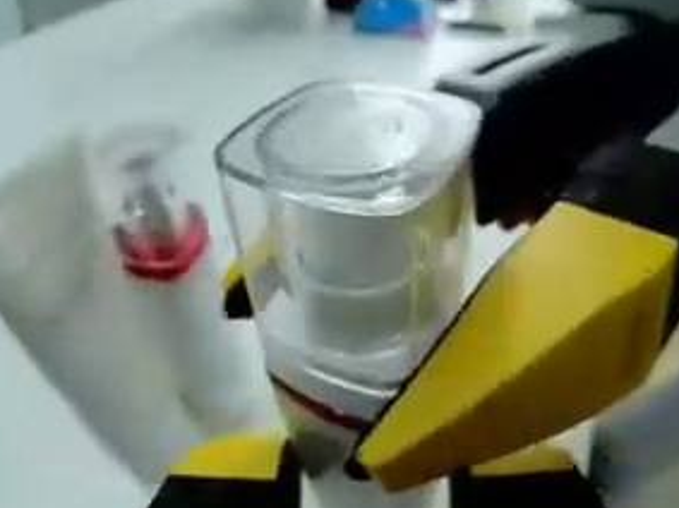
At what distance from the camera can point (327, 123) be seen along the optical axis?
67 mm

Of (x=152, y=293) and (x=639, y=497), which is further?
(x=639, y=497)

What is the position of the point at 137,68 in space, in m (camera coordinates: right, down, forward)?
(-0.312, -0.280, 0.703)

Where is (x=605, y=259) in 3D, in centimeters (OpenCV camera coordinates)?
(3.5, 0.1, 6.1)

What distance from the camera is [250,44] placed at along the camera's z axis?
30.36 inches

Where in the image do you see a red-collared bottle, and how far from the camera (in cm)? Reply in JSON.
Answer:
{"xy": [157, 248], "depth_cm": 18.5}

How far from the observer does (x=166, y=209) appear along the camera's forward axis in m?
0.186

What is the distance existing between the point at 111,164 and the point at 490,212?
0.129 metres

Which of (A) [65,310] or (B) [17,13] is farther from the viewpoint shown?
(B) [17,13]

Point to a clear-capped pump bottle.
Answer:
(349,281)

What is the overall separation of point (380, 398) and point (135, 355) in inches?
5.41

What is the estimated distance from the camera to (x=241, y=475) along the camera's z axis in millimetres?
89

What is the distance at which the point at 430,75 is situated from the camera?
26.33 inches

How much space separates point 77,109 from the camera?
0.593 metres

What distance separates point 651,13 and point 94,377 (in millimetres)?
207

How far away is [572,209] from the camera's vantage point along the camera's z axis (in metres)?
0.070

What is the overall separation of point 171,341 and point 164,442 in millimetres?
49

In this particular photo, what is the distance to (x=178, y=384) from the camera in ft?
0.709

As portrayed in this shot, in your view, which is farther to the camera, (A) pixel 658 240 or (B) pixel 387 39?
(B) pixel 387 39
